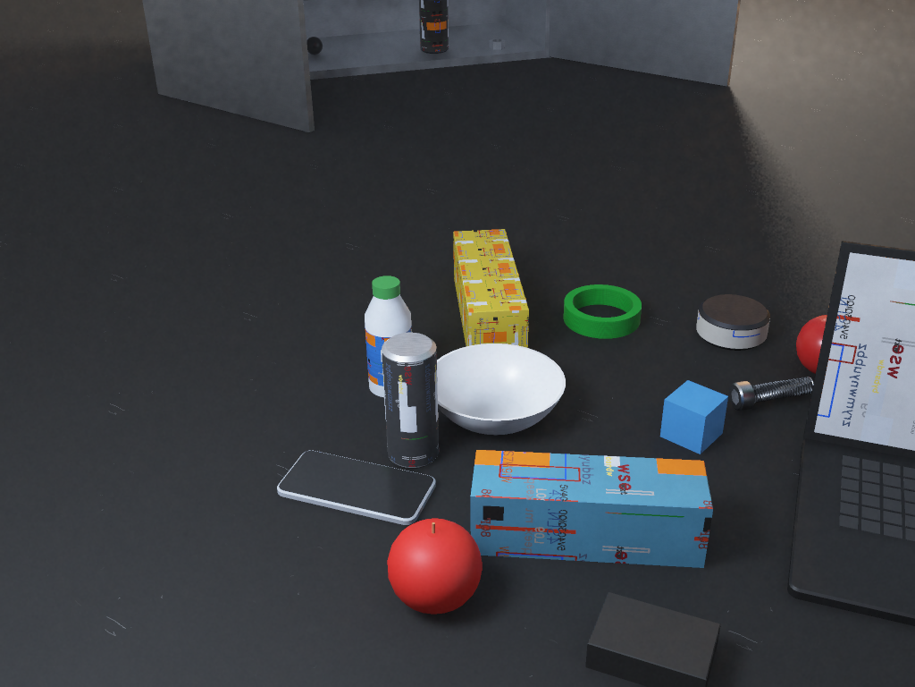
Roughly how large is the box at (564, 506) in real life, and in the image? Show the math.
True span ≈ 20.7 cm
Endpoints: (471, 501), (711, 514)
Span in the image = √((711 − 471)² + (514 − 501)²) = 240 px
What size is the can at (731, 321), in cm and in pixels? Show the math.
True span ≈ 8.2 cm
Endpoints: (698, 317), (768, 327)
Span in the image = √((768 − 698)² + (327 − 317)²) = 71 px
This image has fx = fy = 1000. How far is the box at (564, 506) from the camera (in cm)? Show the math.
Depth = focal length × true span ÷ span in the image = 1000 × 20.7 ÷ 240 = 86.2 cm
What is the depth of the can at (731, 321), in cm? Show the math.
Depth = focal length × true span ÷ span in the image = 1000 × 8.2 ÷ 71 = 115.5 cm
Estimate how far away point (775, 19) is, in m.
2.589
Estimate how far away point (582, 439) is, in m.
1.052
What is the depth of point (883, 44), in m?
2.371
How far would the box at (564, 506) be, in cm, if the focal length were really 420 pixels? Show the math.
Depth = focal length × true span ÷ span in the image = 420 × 20.7 ÷ 240 = 36.2 cm
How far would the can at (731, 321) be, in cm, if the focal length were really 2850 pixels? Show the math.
Depth = focal length × true span ÷ span in the image = 2850 × 8.2 ÷ 71 = 329.2 cm
